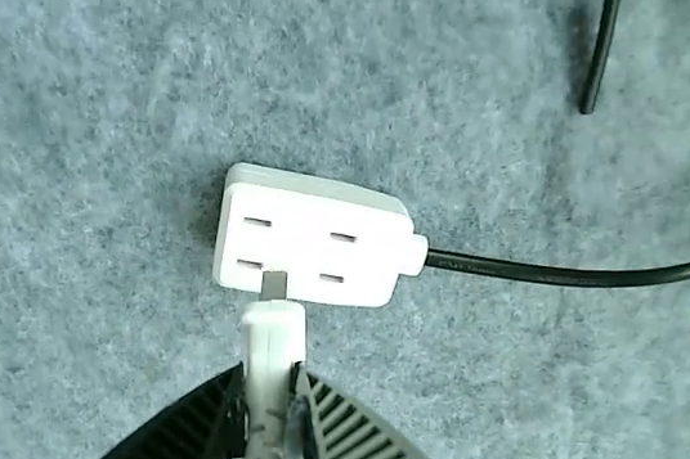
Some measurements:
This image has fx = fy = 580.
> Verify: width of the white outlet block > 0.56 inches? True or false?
True
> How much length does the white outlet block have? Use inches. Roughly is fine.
2 inches
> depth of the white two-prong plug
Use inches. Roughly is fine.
5 inches
